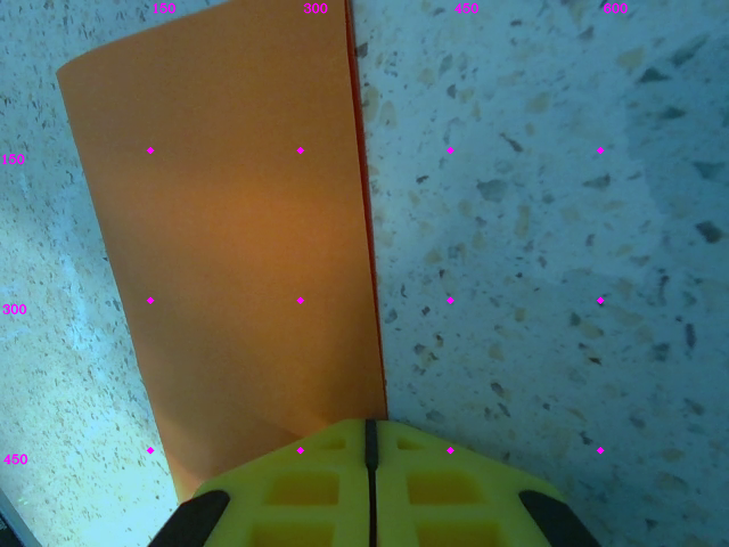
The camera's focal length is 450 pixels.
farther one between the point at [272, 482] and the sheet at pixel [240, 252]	sheet at pixel [240, 252]
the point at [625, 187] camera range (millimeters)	57
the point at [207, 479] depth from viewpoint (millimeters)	143
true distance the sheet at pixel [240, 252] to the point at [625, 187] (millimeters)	78
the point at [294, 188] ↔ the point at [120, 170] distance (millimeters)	69
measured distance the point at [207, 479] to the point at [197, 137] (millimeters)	106
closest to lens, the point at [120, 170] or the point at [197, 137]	point at [197, 137]
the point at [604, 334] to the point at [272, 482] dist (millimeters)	53
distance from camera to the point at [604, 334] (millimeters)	63
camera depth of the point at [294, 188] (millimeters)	90
